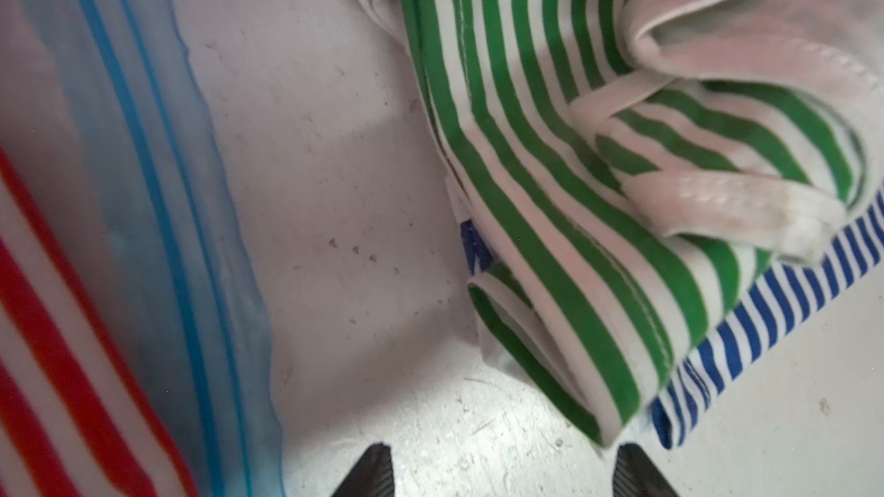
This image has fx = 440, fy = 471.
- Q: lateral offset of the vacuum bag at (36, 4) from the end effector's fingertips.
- left 0.104 meters
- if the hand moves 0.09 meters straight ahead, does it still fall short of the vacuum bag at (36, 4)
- no
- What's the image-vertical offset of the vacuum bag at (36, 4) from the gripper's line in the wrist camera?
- up 0.084 meters
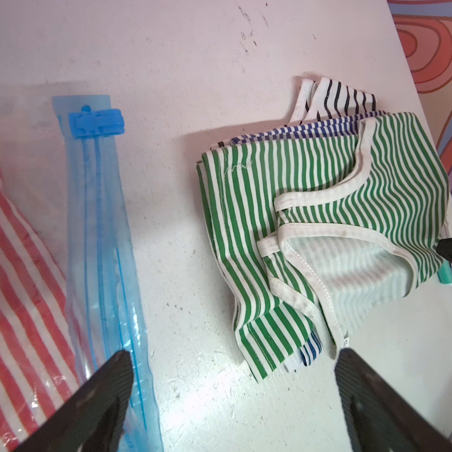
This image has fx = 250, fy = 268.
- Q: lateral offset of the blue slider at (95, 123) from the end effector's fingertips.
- left 0.085 meters
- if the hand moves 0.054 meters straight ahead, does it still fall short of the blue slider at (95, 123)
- yes
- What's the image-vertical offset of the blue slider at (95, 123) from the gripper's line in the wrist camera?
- up 0.068 meters
